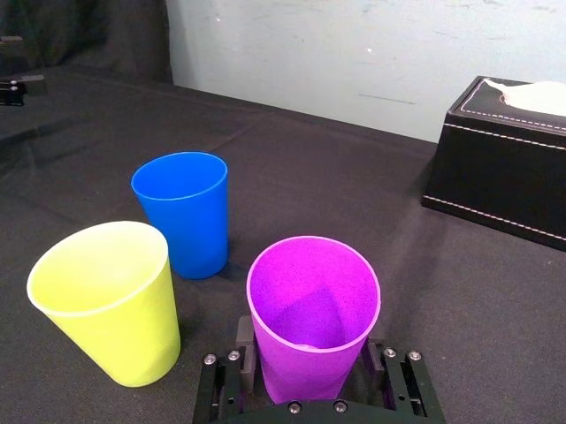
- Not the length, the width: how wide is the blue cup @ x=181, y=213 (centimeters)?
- Approx. 5.4 cm.
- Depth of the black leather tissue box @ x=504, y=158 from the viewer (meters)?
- Approx. 0.276 m.
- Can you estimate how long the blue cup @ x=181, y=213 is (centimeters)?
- Approx. 9.2 cm.
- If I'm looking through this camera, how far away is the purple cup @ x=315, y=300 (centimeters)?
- Approx. 18.3 cm.
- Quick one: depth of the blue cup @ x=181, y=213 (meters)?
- Approx. 0.221 m.
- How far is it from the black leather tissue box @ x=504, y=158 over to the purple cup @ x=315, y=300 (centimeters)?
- Approx. 20.6 cm.
